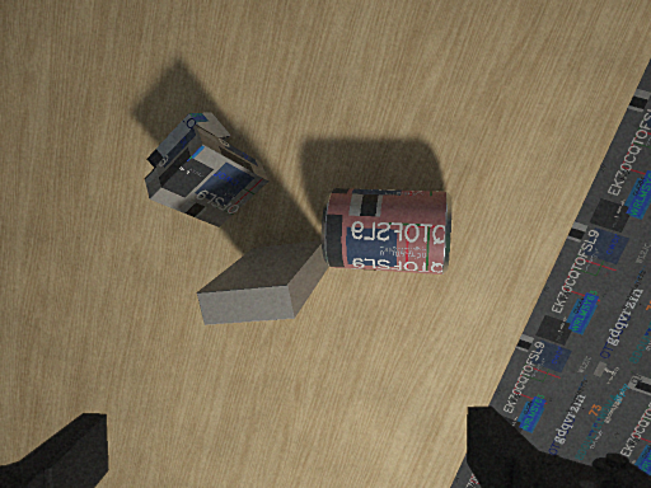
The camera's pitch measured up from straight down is 20 deg.
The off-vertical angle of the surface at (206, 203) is 40 deg.
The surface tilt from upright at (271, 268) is 0 deg.
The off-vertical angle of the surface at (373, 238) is 87 deg.
